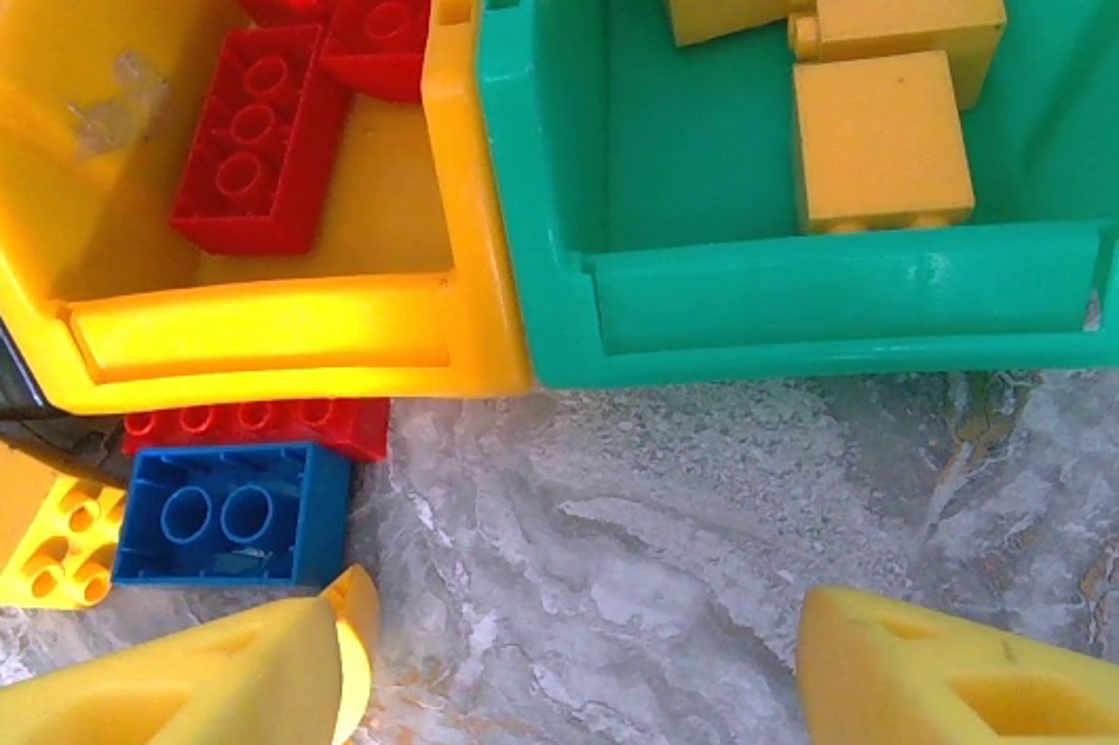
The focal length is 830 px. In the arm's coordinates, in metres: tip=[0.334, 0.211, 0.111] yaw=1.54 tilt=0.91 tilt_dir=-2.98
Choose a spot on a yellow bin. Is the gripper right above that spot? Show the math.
Yellow bin: pixel (264, 332)
Spot straight below the gripper: (674, 668)
Error right in the picture ≈ -0.079 m
Error up in the picture ≈ 0.069 m
Picture right, in the arm's axes = (cos(yaw), sin(yaw)) = (cos(1.54), sin(1.54)) = (0.031, 1.000)
Picture up, in the arm's axes = (-sin(yaw), cos(yaw)) = (-1.000, 0.031)
Move = error right * picture right + error up * picture up = -0.079 * (0.031, 1.000) + 0.069 * (-1.000, 0.031) = (-0.071, -0.077) m
Target = tip + move = (0.334, 0.211) + (-0.071, -0.077) = (0.263, 0.134) m
Length of the move = sqrt((-0.071)^2 + (-0.077)^2) = 0.105 m
Lined up (within 0.02 m)? 0.105 >= 0.02, so no
